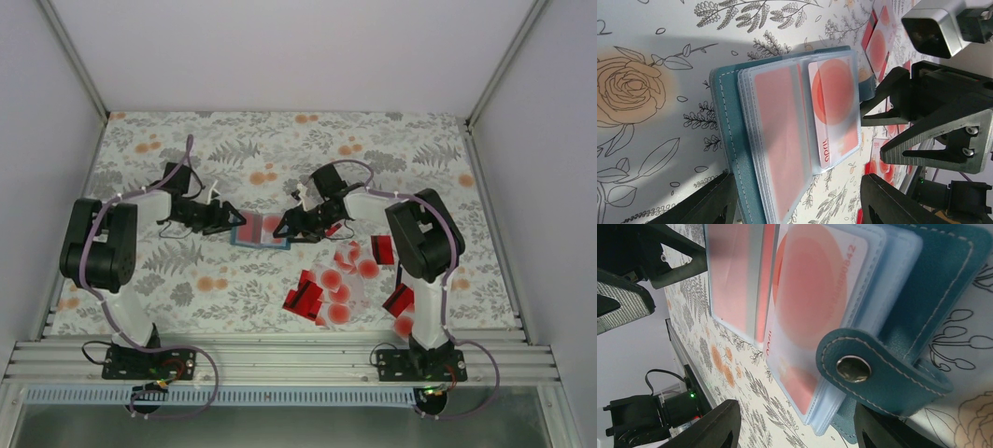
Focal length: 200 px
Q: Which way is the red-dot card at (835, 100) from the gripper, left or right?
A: It's right for the red-dot card at (835, 100).
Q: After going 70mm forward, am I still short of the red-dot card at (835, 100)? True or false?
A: True.
